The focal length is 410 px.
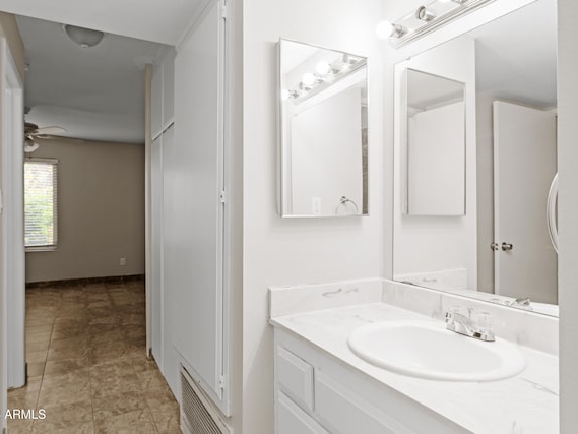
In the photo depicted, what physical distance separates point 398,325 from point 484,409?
0.60 metres

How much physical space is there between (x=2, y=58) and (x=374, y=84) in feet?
6.18

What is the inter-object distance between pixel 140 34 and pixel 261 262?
147 cm

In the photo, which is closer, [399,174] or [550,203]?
[550,203]

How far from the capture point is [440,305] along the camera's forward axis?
1572 mm

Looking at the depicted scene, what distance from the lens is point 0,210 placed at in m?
2.07

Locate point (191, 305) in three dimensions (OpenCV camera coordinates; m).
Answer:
(-0.49, 0.45, 2.07)

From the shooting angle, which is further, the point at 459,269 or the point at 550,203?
the point at 459,269

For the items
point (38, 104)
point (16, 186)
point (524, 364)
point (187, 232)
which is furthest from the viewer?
point (38, 104)

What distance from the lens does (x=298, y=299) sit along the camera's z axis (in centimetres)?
163

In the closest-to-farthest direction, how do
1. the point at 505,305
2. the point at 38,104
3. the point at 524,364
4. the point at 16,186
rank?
the point at 524,364, the point at 505,305, the point at 16,186, the point at 38,104

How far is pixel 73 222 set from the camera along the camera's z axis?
7141 millimetres

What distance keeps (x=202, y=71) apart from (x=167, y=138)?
1.06 meters

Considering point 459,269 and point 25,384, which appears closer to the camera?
point 459,269

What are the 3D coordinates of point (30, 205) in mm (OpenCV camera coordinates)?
(-4202, -182, 6713)

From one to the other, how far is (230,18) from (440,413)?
1552mm

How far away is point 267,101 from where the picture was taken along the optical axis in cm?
160

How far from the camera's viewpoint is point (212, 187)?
1.77 meters

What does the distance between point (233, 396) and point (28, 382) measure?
2264 millimetres

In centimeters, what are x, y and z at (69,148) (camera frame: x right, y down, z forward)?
(-377, -117, 708)

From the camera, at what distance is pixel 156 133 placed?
3154 millimetres

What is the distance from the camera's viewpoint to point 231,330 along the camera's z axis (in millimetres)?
1648

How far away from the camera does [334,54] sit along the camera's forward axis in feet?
5.65
